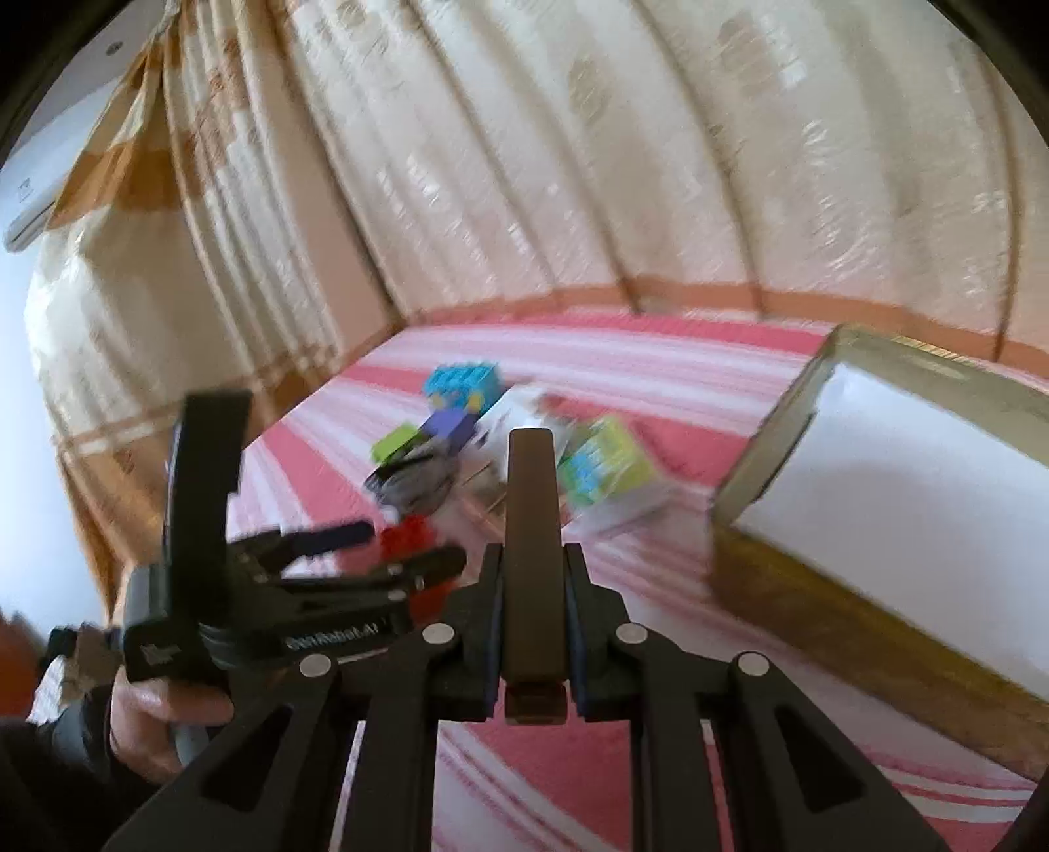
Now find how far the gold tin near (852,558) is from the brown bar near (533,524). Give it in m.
0.149
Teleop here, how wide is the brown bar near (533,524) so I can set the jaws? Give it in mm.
16
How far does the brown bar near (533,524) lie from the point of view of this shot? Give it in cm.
11.3
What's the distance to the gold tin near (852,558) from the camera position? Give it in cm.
13.4
